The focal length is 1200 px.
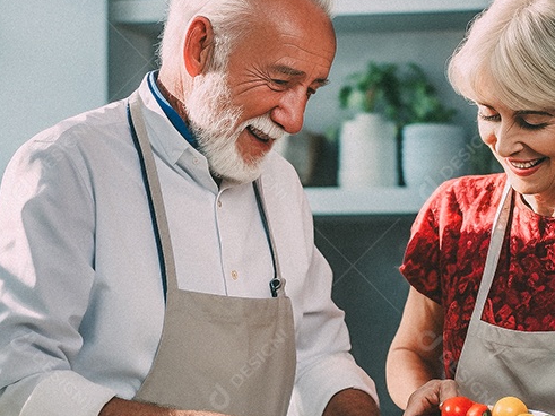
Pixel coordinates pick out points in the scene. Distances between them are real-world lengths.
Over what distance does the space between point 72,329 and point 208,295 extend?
9.4 inches

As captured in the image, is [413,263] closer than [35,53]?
Yes

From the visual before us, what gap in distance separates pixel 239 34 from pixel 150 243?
0.35 m

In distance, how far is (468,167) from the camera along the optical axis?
323cm

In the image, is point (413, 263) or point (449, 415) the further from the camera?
point (413, 263)

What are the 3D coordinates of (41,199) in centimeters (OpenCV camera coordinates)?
(-34, -1, 177)

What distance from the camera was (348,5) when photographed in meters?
3.28

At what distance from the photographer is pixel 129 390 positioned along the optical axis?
1.80 meters

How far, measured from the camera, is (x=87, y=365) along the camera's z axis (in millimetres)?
1789

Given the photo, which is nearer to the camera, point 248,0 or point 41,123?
point 248,0

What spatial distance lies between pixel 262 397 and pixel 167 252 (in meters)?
0.29

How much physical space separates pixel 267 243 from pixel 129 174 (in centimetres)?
27

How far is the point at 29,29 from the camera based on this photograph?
142 inches

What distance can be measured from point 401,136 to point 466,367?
1.35 m

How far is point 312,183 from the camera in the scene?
357 centimetres

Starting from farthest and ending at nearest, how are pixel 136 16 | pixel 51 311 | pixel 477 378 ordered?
pixel 136 16
pixel 477 378
pixel 51 311

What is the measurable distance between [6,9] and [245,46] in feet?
6.45

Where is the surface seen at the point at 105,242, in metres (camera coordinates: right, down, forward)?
(-0.26, 0.05, 1.82)

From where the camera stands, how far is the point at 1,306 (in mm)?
1666

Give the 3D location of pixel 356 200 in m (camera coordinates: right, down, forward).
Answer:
(0.21, -0.02, 3.23)

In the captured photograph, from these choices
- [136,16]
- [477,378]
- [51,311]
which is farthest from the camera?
[136,16]

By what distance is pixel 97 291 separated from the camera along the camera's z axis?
180 centimetres

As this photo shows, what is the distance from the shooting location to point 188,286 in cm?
189
